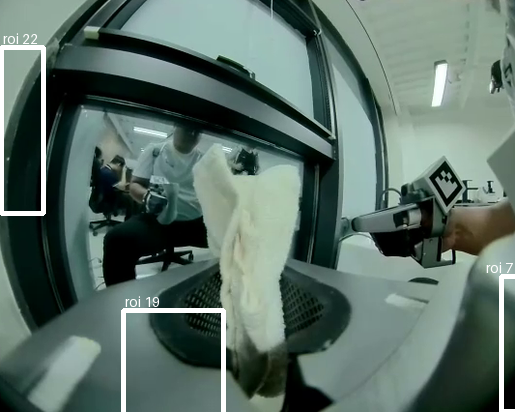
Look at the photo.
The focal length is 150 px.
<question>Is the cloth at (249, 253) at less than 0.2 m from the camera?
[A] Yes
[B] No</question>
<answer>A</answer>
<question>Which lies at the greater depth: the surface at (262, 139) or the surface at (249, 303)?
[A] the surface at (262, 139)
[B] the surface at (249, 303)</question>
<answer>A</answer>
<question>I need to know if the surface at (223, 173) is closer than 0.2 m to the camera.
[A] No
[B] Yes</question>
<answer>B</answer>
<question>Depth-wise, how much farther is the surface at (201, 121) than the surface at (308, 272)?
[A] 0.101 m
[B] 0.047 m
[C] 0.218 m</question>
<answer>C</answer>
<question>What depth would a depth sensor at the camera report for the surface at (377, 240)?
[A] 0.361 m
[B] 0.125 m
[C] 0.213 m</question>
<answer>C</answer>
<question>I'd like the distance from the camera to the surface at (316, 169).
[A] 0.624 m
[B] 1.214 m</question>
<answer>A</answer>
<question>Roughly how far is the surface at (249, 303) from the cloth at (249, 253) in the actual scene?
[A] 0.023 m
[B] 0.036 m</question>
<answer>B</answer>
